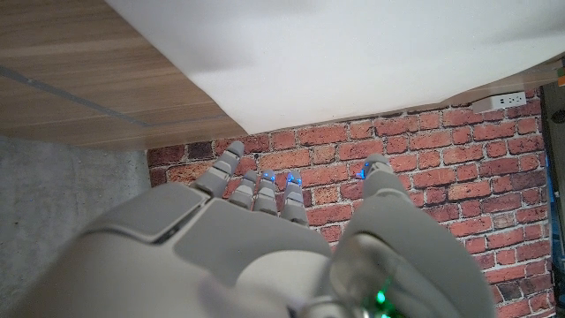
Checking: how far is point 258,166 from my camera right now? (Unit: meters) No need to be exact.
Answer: 0.70 meters
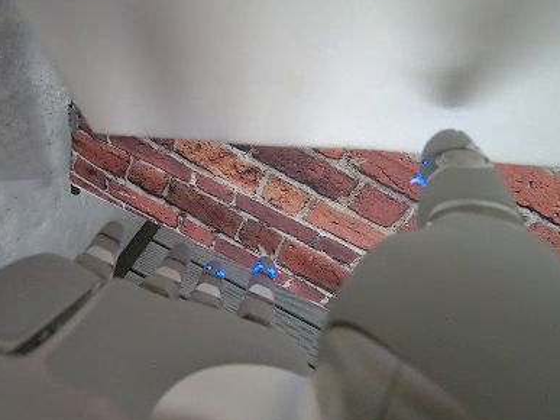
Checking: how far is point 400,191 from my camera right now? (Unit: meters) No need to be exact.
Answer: 0.57 meters
